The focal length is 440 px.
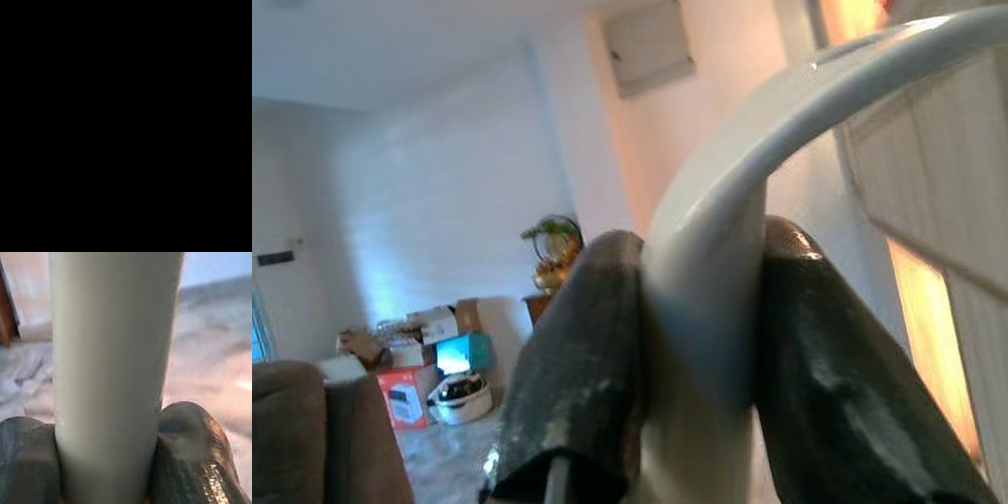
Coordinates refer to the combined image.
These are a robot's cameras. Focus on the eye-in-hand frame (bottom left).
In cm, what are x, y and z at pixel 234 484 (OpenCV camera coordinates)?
(1.7, 1.7, 7.3)

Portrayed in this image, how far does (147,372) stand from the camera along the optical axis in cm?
7.4

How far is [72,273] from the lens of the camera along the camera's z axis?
0.065 meters

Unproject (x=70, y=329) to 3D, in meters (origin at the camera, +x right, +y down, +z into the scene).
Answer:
(-0.009, -0.008, 0.069)

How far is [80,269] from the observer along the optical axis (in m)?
0.065

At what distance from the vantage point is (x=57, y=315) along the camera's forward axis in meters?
0.070

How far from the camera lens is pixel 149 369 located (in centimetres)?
7.4

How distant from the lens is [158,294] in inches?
2.69

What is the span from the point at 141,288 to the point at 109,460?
0.032m

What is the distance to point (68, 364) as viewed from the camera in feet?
0.238

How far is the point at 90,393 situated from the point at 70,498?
0.025m

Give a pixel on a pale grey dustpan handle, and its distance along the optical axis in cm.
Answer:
[116,319], 6.7 cm

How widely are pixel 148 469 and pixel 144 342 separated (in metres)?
0.028

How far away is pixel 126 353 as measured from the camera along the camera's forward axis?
2.76 inches
